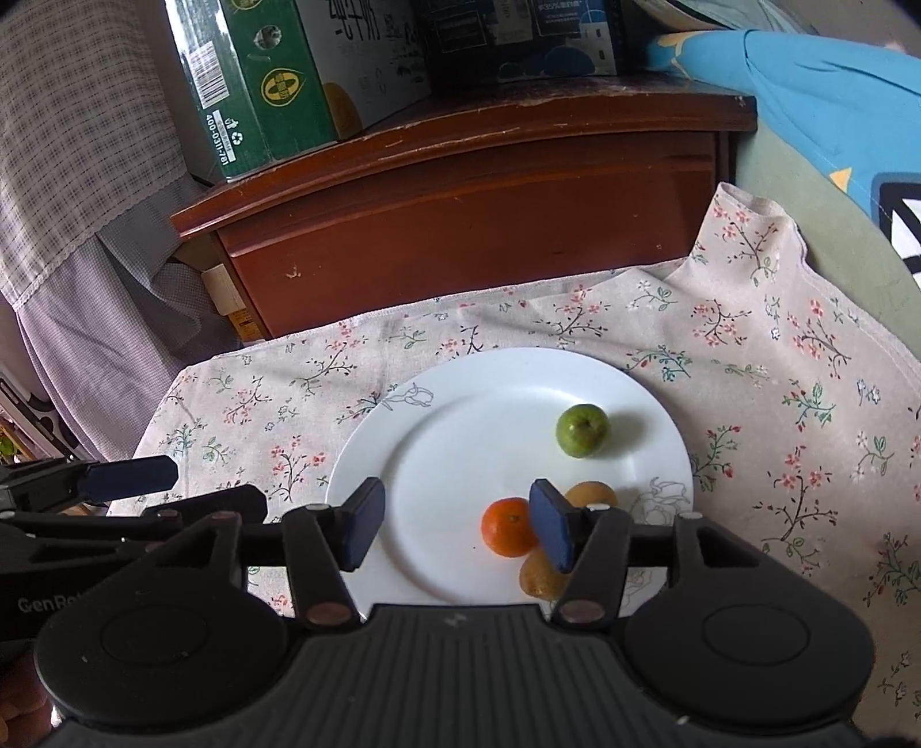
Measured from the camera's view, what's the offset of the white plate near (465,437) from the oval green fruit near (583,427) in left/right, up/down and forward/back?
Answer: left by 6.3cm, then down by 0.9cm, then forward by 4.0cm
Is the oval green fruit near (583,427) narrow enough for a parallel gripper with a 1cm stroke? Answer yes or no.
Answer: no
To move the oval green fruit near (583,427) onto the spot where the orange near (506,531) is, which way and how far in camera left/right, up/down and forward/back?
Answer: left by 4.5cm, then down by 4.6cm, then back by 3.3cm
